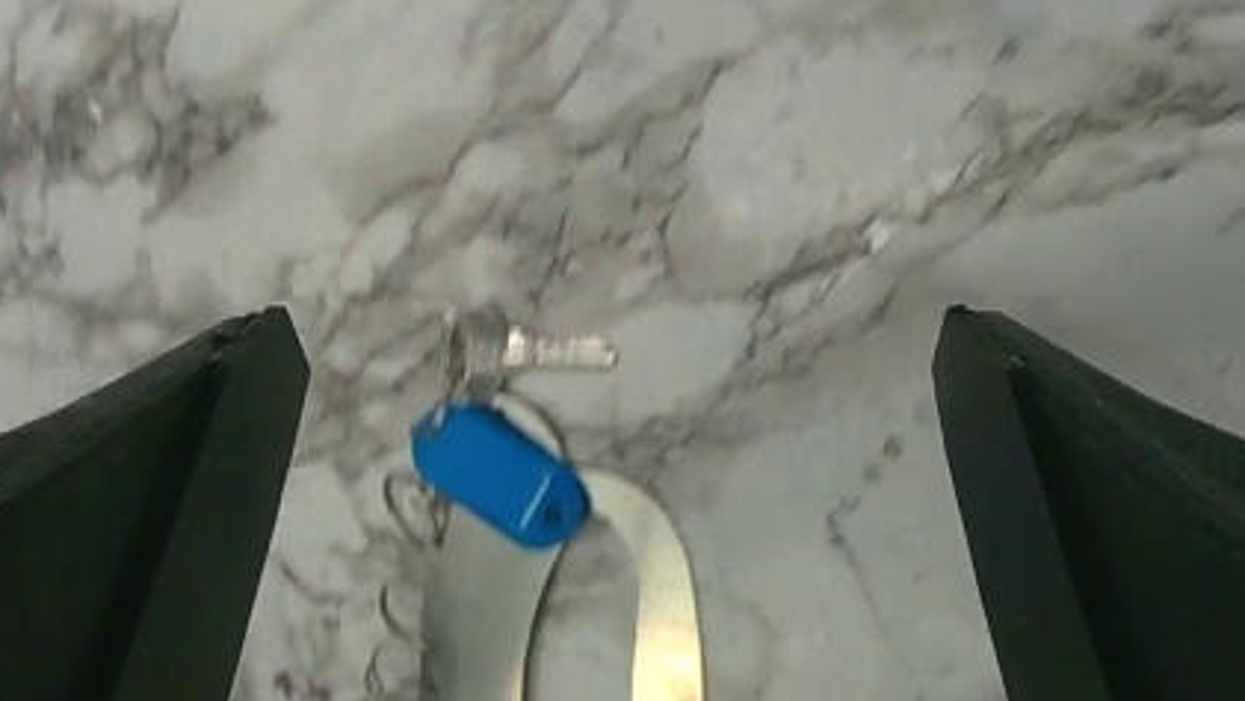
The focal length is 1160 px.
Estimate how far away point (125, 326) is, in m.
0.384
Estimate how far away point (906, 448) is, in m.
0.240
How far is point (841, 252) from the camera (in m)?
0.247
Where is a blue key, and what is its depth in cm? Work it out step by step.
Pixel: (474, 456)
Opposite edges: (425, 420), (575, 530)
Size in pixels = sqrt((575 - 425)^2 + (530 - 420)^2) = 186 px
Physical size: about 4.8 cm
Distance = focal length * physical size / size in pixels = 1160 * 4.8 / 186 = 29.9 cm
